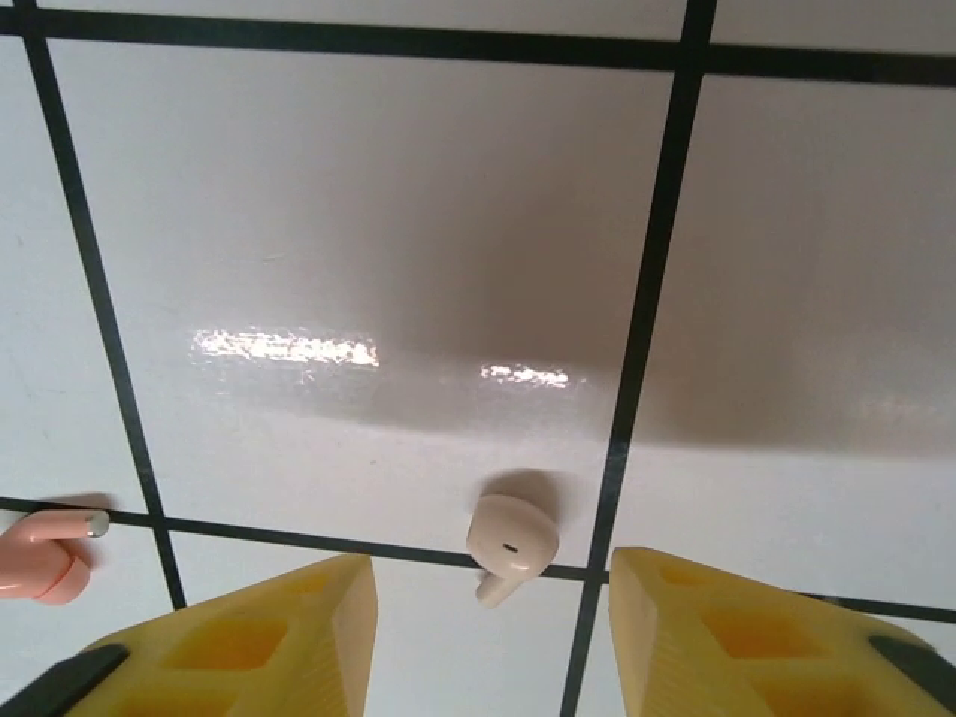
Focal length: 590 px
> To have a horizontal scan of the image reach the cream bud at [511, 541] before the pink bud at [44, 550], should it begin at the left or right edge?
right
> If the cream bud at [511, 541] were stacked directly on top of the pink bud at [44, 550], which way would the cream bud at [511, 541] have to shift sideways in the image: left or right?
left
